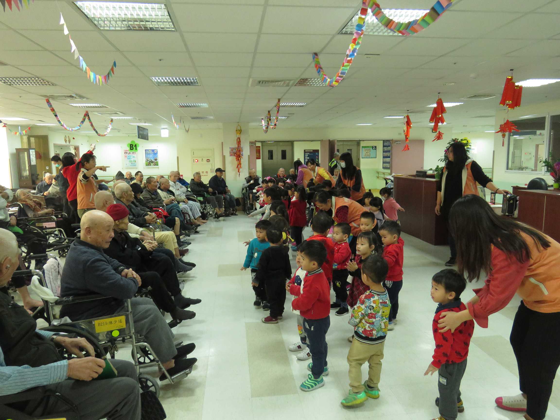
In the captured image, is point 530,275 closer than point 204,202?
Yes

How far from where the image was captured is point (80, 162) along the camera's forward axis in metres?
4.81

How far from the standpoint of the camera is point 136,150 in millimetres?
18719

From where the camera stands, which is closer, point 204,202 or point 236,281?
point 236,281

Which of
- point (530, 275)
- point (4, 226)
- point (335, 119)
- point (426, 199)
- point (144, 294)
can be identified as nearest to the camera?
point (530, 275)

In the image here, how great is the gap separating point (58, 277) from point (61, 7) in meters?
2.24

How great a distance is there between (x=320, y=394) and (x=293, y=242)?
390 centimetres

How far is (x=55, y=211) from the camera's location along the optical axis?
258 inches

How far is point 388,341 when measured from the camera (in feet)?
9.87

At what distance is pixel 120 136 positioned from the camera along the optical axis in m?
18.8

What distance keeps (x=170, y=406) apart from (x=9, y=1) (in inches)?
97.5

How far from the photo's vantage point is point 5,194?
4.82 metres

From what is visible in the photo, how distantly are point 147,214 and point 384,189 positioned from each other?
3.78 m

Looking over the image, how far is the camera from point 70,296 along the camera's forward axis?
2180mm

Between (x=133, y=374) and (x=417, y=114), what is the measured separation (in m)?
11.4

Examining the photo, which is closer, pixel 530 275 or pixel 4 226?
pixel 530 275

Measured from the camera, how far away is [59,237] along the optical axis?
4.55 metres

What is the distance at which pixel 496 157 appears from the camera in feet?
37.0

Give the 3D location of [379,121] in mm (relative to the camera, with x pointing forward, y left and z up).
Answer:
(13211, -3760, 3372)

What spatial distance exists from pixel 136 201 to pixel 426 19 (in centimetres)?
455

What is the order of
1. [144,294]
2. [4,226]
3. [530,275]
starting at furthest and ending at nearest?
[4,226]
[144,294]
[530,275]

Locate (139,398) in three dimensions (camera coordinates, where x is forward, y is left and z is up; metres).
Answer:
(1.72, 0.70, -0.93)

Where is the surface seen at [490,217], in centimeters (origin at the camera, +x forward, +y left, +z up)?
(165, -100, -3)
